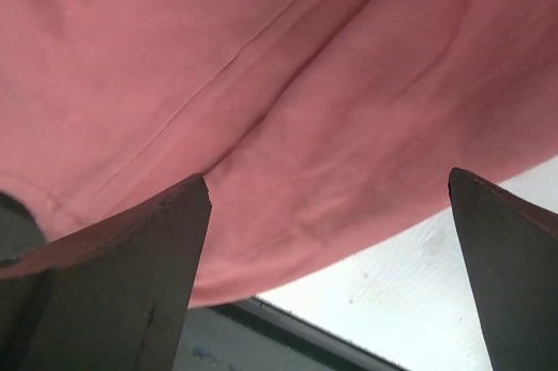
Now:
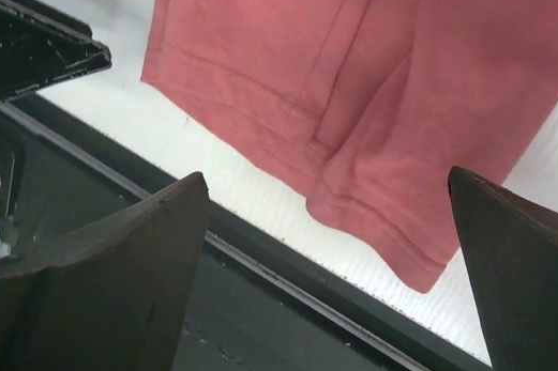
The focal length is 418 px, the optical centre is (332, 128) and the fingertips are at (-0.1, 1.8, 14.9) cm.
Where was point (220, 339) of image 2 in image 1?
[230, 364]
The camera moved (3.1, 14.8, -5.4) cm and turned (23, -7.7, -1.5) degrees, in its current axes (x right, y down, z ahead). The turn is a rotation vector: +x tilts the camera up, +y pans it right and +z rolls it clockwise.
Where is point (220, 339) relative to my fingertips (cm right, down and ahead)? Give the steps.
Match in image 1: (230, 364)
Lens distortion: small
Corrected for the turn = (230, 364) rotated by (-23, 7.7, 1.5) degrees = (248, 653)
Parallax in y = 653 - 339 = 314 px
Pixels from centre = 653 - 128 = 525 px
Depth = (focal length × move down - pixels from centre × move ahead) / parallax = (418 × 14.8 - 525 × (-5.4)) / 314 = (6186.4 - (-2835)) / 314 = 9021.4 / 314 = 28.7 cm
Right of the camera ≈ -7.9 cm
Down from the camera ≈ 14.7 cm
Offset = (right, down, depth) - fingertips = (-7.9, 14.7, 28.7) - (-0.1, 1.8, 14.9) = (-7.8, 12.9, 13.8) cm
Between the fingers? no
